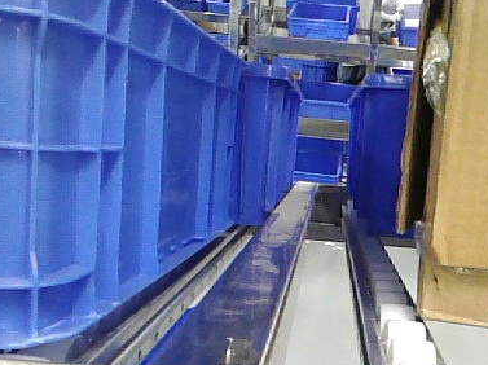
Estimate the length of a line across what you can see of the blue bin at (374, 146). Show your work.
Real size ≈ 16.3 cm
Edge pixels: (367, 224), (382, 74)
Size in the image = √((382 - 367)² + (224 - 74)²) = 151 px
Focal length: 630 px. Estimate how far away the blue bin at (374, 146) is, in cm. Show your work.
Depth = focal length · real size / size in the image = 630 · 16.3 / 151 = 68.0 cm
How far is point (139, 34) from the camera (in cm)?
31.5
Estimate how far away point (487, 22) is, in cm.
33.9
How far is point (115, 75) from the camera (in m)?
0.294
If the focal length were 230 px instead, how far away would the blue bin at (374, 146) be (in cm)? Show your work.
Depth = focal length · real size / size in the image = 230 · 16.3 / 151 = 24.8 cm
